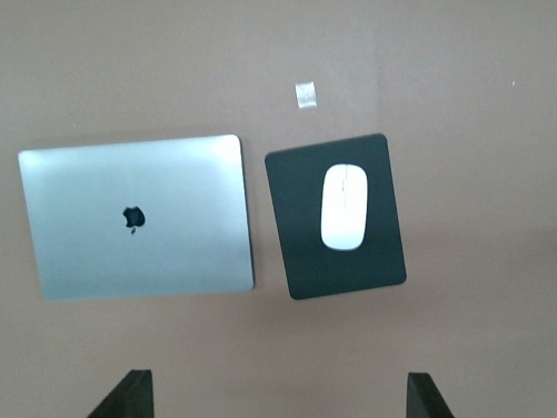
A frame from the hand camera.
the spot at pixel <127, 10> camera distance: 57 centimeters.
d(the spot at pixel <27, 183>, the spot at pixel <127, 10>): 27 centimeters.
3D dist the spot at pixel <117, 302> to the spot at pixel <125, 81>: 31 centimeters.
range to the spot at pixel <117, 302>: 63 centimeters.
camera depth of the spot at pixel <48, 32>: 59 centimeters.
camera depth of the spot at pixel <125, 81>: 58 centimeters.
distance camera to the spot at pixel <27, 183>: 61 centimeters.
camera depth of the spot at pixel <160, 122>: 59 centimeters.
